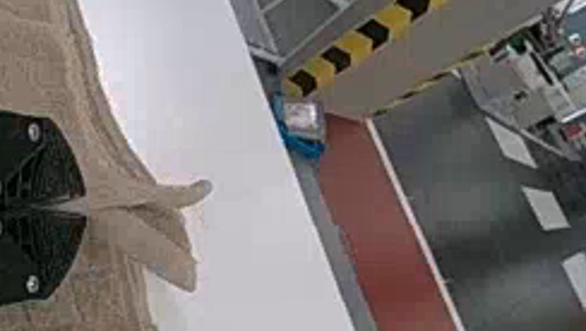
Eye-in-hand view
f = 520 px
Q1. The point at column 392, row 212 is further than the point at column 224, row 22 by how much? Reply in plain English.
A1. About 235cm.

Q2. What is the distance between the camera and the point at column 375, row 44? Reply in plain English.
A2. Approximately 224cm.

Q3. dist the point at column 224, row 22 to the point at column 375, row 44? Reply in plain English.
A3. Around 179cm, point to point.

